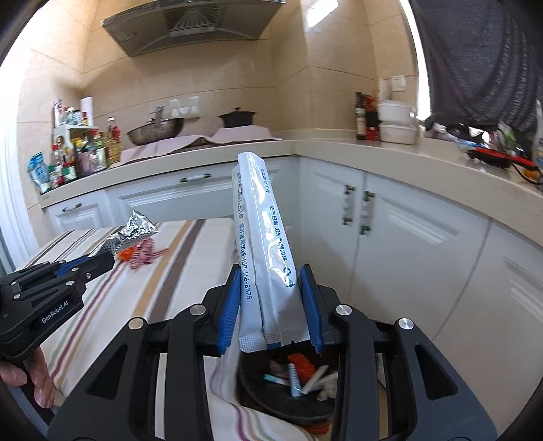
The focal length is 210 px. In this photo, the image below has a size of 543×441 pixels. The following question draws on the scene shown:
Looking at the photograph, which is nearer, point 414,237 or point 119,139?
point 414,237

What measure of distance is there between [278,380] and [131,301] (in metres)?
0.36

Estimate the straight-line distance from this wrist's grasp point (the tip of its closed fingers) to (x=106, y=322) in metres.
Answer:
0.28

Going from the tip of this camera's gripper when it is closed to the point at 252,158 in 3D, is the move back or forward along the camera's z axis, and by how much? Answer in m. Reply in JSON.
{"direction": "forward", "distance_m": 0.023}

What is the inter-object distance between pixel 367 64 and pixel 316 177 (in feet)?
2.59

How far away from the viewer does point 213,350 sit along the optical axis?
63 mm

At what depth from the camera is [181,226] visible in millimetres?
524

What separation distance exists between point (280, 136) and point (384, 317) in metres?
1.11

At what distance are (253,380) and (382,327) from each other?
402mm

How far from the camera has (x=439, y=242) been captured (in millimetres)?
306

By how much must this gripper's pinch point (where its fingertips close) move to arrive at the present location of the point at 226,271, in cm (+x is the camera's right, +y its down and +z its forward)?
(-8.3, 5.7, 23.4)

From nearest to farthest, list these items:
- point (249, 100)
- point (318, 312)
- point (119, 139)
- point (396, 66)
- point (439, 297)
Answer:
point (318, 312) < point (439, 297) < point (396, 66) < point (119, 139) < point (249, 100)

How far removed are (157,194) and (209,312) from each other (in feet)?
2.55

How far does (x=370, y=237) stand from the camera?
1.703 ft

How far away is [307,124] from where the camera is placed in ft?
3.02

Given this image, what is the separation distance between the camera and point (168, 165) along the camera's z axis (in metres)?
0.68

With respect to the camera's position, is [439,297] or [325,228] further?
[325,228]

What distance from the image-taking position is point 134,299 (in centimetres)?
26.3

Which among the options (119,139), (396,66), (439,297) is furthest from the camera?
(119,139)

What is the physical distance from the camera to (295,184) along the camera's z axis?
88.7 cm

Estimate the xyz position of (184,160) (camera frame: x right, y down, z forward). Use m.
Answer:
(-0.318, -0.213, 0.695)

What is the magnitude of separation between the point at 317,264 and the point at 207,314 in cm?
84.1

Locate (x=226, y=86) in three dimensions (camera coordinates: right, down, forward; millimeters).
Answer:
(-287, -838, 1112)

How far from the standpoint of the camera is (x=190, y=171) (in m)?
0.73

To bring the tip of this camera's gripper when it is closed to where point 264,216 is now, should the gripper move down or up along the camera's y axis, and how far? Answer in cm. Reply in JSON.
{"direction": "up", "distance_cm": 3.8}

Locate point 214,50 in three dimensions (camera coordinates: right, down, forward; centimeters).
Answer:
(-37.5, -109.1, 98.8)

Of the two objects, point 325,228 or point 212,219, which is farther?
point 325,228
